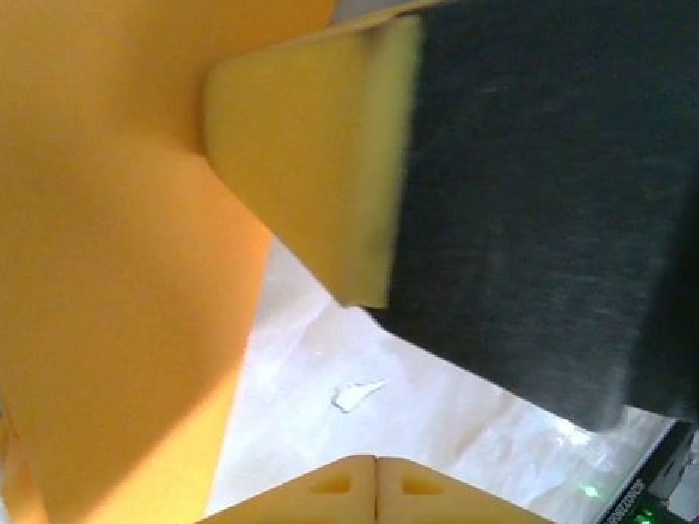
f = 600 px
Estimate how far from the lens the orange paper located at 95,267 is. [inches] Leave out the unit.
3.4
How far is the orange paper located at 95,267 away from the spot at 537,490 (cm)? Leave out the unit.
22.0
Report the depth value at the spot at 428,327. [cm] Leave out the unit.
7.0
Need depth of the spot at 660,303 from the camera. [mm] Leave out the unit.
66
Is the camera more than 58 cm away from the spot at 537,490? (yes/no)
no
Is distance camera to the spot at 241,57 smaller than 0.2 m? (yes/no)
yes
